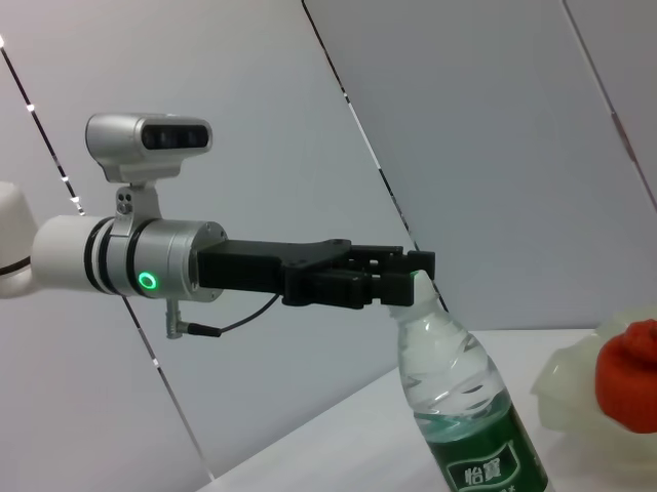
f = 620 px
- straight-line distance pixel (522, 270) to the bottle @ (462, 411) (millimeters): 426
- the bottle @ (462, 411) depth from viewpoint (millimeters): 373
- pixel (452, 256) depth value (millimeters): 877
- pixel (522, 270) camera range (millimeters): 764
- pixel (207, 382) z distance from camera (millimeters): 828
